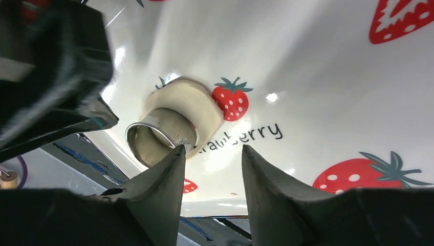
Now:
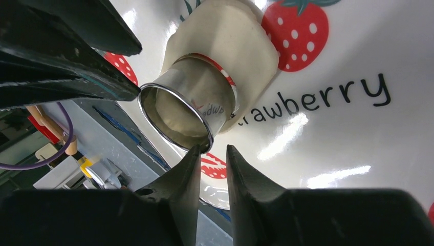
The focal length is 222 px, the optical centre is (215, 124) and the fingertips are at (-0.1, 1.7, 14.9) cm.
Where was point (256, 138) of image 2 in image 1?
[211, 160]
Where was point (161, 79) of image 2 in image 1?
[142, 120]
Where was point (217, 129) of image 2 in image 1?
[187, 152]
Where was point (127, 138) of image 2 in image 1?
[91, 170]
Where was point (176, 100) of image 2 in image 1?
[152, 136]
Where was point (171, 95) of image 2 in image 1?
[149, 132]
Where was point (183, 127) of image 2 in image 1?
[160, 158]
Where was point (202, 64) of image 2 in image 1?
[172, 115]
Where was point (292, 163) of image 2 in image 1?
[237, 174]
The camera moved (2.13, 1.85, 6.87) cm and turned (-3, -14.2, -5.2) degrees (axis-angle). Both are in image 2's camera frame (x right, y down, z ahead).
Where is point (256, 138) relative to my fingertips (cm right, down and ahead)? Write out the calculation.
In image 1: (211, 160)
Lens distortion: small
Without the rotation = (211, 160) rotated by (3, 14.2, 5.2) degrees = (264, 151)
Parallax in y = 151 − 138 = 13 px
Pixels from centre = 151 − 124 = 27 px
Depth = (focal length × move down − pixels from centre × move ahead) ÷ parallax = (222 × 1.85 − 27 × 6.87) ÷ 13 = (410.7 − 185.49) ÷ 13 = 225.21 ÷ 13 = 17.3 cm
Right of the camera = (x − centre x) × depth ÷ focal length = (256 − 215) × 17.3 ÷ 222 = 3.2 cm
Down from the camera = (y − centre y) × depth ÷ focal length = (138 − 124) × 17.3 ÷ 222 = 1.1 cm
Offset = (right, down, depth) − fingertips = (3.2, 1.1, 17.3) − (-0.1, 1.7, 14.9) = (3.3, -0.6, 2.4) cm
If I closed now, would that point be between the fingertips? no
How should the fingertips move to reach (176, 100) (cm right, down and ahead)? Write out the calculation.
In image 1: (152, 136)
Lens distortion: small
Without the rotation = (152, 136) rotated by (3, 14.2, 5.2) degrees = (208, 121)
Parallax in x = 208 − 176 = 32 px
Pixels from centre = 208 − 215 = -7 px
Depth = (focal length × move right − pixels from centre × move ahead) ÷ parallax = (222 × 2.13 − (-7) × 6.87) ÷ 32 = (472.86 − (-48.09)) ÷ 32 = 520.95 ÷ 32 = 16.3 cm
Right of the camera = (x − centre x) × depth ÷ focal length = (176 − 215) × 16.3 ÷ 222 = -2.9 cm
Down from the camera = (y − centre y) × depth ÷ focal length = (100 − 124) × 16.3 ÷ 222 = -1.8 cm
Offset = (right, down, depth) − fingertips = (-2.9, -1.8, 16.3) − (-0.1, 1.7, 14.9) = (-2.8, -3.5, 1.4) cm
If I closed now, would that point be between the fingertips? no
